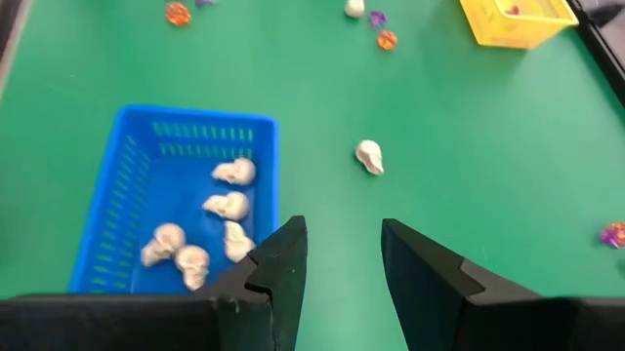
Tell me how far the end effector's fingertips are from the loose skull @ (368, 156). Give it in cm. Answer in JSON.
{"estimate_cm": 19.3}
